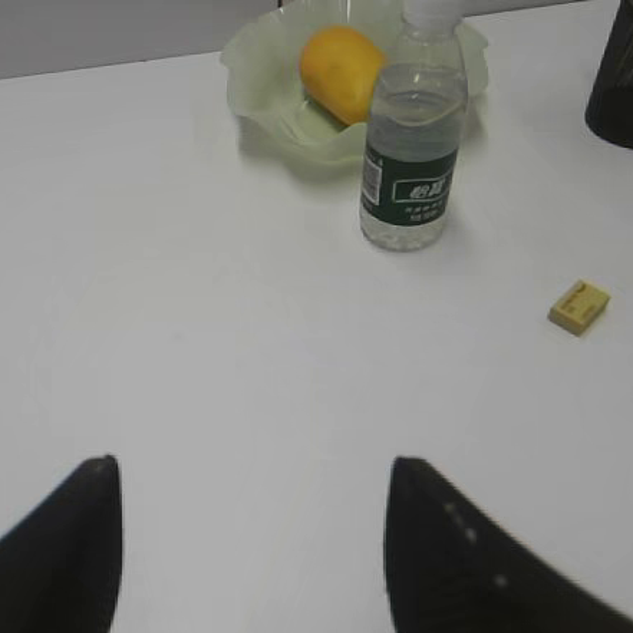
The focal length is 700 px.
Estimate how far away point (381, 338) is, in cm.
44.0
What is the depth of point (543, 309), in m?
0.446
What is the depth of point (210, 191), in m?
0.549
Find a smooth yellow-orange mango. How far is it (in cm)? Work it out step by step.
Location: (342, 63)
Opposite edges: (318, 103), (369, 40)
Size in the image = sqrt((369 - 318)**2 + (103 - 40)**2) = 81 px
Actual size ~ 6.3 cm
Distance from the camera = focal length * actual size / size in the image = 700 * 6.3 / 81 = 54.4 cm
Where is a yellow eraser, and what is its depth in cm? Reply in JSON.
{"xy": [574, 312], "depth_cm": 42.8}
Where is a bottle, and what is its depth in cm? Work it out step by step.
Location: (418, 106)
Opposite edges: (369, 114), (460, 132)
Size in the image = sqrt((460 - 369)**2 + (132 - 114)**2) = 93 px
Actual size ~ 5.5 cm
Distance from the camera = focal length * actual size / size in the image = 700 * 5.5 / 93 = 41.4 cm
